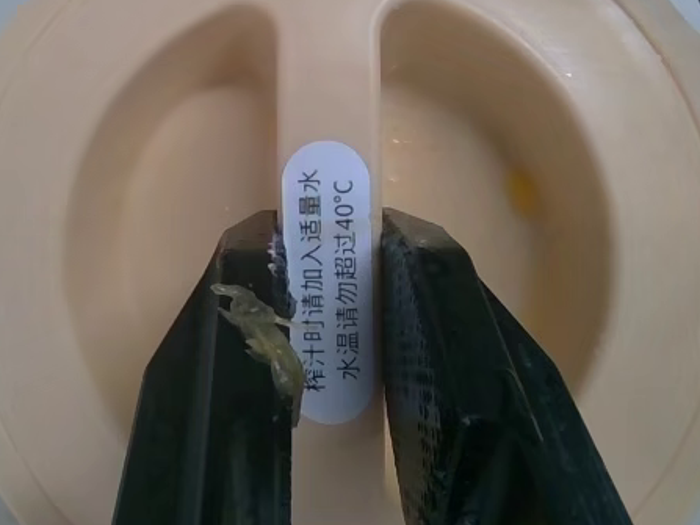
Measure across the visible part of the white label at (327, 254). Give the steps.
True size ≈ 4.1 cm
Endpoints: (324, 141), (332, 423)
Size in the image = √((332 - 324)² + (423 - 141)²) = 282 px
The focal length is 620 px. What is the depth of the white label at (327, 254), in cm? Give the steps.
Depth = focal length × true size / size in the image = 620 × 4.1 / 282 = 9.0 cm
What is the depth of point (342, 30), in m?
0.102
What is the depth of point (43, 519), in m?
0.096
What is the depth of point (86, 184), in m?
0.106
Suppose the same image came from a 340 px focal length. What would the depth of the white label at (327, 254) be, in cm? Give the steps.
Depth = focal length × true size / size in the image = 340 × 4.1 / 282 = 4.9 cm
